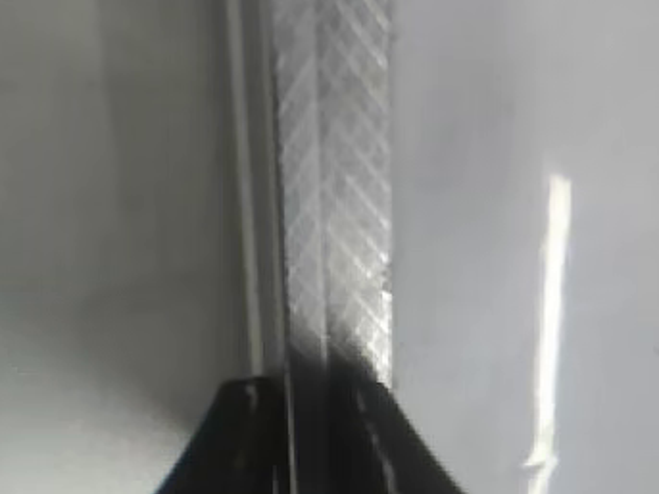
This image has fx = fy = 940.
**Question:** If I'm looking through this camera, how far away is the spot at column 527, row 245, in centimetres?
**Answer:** 12.5cm.

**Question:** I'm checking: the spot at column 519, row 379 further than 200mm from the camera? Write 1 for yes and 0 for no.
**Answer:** 0

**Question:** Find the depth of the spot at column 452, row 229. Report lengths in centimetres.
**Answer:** 11.9cm.

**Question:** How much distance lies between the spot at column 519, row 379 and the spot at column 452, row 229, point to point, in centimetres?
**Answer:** 2.6cm.

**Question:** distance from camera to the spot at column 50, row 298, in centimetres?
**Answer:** 10.6cm.

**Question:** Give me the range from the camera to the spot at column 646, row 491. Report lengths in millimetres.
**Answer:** 152mm.

